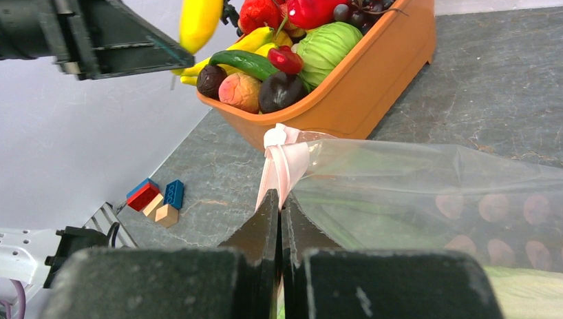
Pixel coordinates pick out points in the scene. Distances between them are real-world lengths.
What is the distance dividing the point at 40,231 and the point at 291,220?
1.553 ft

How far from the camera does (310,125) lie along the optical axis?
36.3 cm

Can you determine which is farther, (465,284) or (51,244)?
(51,244)

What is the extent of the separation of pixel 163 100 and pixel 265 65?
486mm

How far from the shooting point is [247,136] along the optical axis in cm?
50.3

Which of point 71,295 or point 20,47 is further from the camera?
point 20,47

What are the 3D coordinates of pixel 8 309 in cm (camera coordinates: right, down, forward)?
(-59.8, 32.8, 65.2)

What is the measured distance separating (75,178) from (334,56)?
0.670 m

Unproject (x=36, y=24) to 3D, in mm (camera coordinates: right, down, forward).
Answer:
(-189, -104, 230)

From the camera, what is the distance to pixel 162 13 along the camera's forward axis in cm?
73.1

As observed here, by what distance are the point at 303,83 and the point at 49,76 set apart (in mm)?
579

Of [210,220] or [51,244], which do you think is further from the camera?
[210,220]

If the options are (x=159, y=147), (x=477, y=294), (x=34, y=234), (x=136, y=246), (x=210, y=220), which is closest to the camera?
(x=477, y=294)

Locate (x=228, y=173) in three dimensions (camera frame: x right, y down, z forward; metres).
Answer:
(-0.104, 0.028, 0.594)

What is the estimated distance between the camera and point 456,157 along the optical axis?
38.4 centimetres

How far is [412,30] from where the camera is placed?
1.364 feet

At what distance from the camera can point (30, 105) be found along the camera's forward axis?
2.006 ft

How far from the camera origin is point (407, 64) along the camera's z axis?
0.443m

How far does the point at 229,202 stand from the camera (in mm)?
543

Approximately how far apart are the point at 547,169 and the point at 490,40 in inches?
10.33

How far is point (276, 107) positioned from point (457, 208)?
0.788ft

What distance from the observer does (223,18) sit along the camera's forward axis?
574mm

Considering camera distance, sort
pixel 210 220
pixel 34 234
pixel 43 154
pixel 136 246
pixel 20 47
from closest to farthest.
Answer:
pixel 20 47, pixel 34 234, pixel 210 220, pixel 136 246, pixel 43 154
